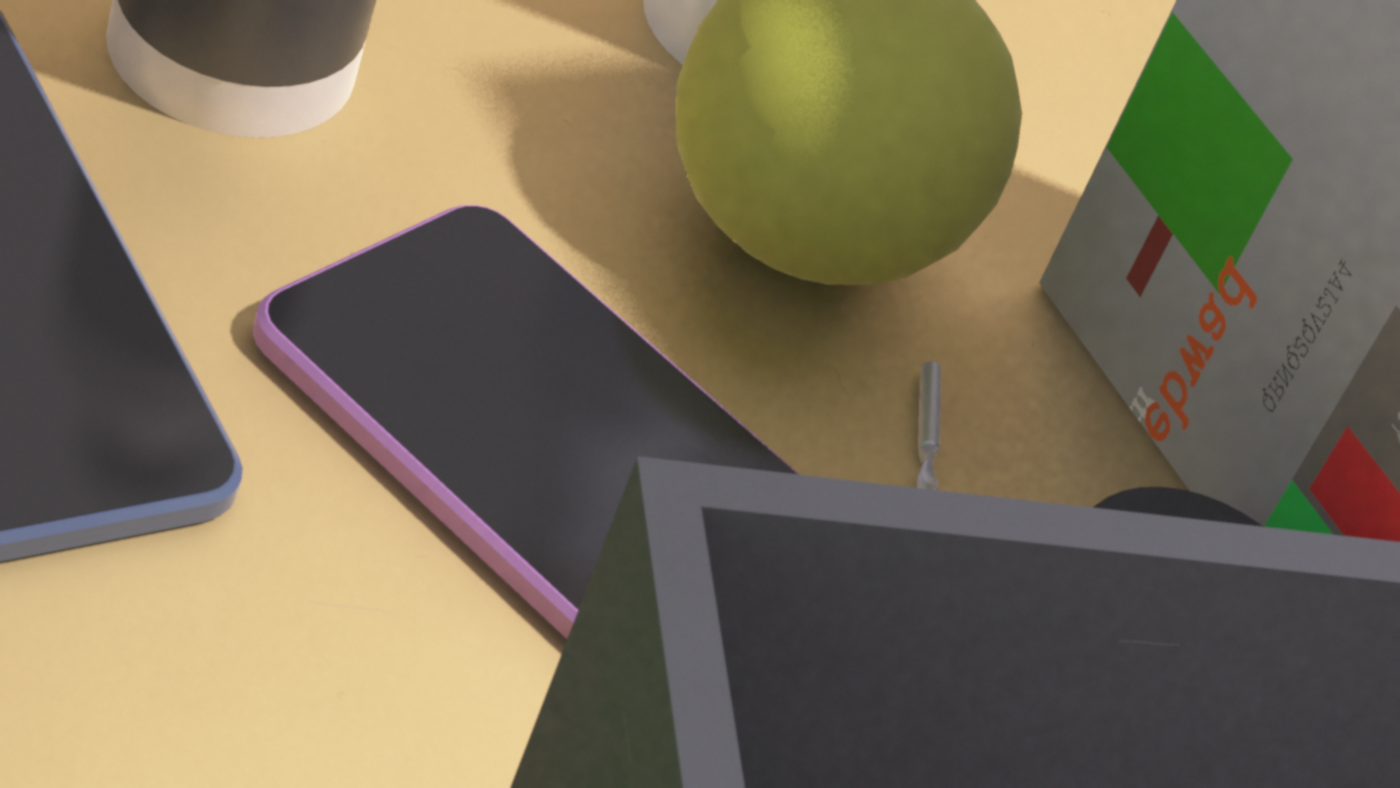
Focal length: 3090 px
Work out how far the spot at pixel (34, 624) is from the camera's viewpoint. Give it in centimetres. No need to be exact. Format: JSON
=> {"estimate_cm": 58}
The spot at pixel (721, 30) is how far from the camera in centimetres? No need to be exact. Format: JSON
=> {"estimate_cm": 68}
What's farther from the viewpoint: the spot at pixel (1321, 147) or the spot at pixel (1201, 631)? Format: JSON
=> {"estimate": "spot at pixel (1321, 147)"}
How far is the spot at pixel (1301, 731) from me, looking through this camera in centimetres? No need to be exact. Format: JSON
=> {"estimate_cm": 54}
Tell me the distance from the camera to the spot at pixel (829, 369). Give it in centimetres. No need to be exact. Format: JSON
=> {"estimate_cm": 70}
